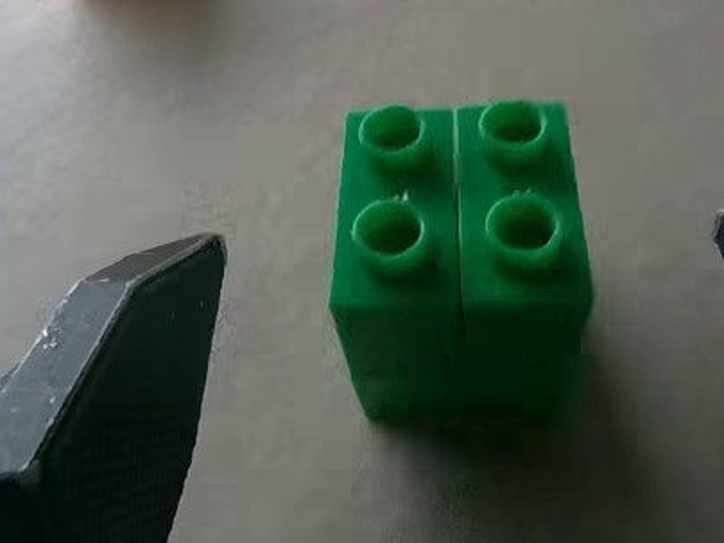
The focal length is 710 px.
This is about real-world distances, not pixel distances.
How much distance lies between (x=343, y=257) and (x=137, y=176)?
0.260ft

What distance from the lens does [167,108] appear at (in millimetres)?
167

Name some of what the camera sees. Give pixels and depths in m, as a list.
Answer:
- green cube (463, 255): 0.091 m

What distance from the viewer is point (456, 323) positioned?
0.092 m

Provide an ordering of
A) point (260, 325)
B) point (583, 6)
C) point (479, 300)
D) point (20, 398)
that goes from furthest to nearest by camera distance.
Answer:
point (583, 6)
point (260, 325)
point (479, 300)
point (20, 398)

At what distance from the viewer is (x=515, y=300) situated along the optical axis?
0.087m

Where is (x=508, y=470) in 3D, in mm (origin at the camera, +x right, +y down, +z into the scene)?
(23, 31, 111)

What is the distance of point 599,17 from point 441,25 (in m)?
0.039

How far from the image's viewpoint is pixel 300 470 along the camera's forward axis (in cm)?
11.4

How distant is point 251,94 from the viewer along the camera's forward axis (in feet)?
0.544

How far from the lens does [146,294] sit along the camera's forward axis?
0.248ft

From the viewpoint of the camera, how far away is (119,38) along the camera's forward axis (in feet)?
0.606

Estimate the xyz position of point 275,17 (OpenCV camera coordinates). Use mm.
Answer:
(-23, -67, 182)

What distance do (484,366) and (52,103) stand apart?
13.0 cm

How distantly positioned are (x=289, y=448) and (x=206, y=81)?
0.314 ft

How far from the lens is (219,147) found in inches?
6.20

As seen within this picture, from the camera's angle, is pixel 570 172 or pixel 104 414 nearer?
pixel 104 414
